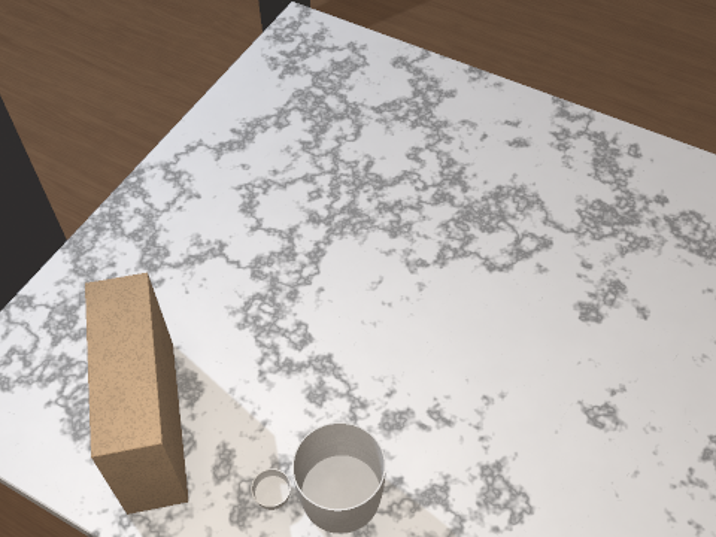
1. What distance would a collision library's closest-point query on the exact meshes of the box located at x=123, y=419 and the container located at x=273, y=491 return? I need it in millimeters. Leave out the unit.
77
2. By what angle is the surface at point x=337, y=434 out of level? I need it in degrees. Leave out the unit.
88
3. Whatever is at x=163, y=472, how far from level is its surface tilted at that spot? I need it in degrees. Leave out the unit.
90
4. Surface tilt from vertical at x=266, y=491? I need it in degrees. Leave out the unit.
89
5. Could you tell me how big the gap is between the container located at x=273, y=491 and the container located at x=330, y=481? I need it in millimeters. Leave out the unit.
10
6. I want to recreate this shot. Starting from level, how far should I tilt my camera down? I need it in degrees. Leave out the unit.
55
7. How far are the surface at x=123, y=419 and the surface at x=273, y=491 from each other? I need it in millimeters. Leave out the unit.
221
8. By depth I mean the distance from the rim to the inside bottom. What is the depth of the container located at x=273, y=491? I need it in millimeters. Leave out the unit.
14
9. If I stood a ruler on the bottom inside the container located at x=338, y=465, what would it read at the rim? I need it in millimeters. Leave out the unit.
81
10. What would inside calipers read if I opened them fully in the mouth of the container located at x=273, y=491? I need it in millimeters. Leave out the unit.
45
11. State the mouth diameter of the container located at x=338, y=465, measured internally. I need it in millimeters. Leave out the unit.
102
